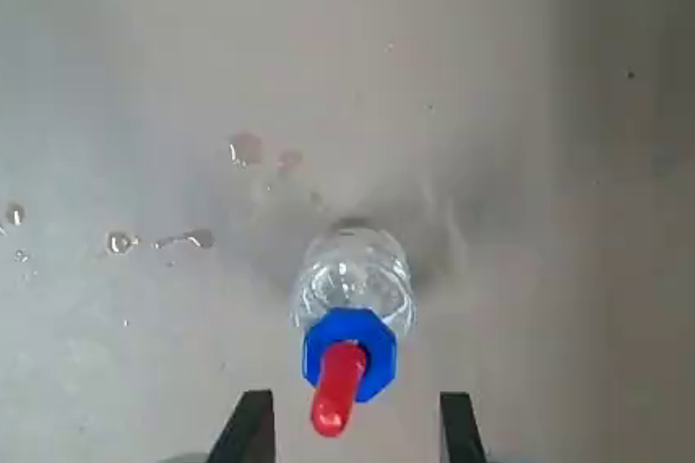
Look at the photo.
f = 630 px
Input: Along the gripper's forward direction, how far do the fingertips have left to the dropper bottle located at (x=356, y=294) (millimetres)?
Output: 100
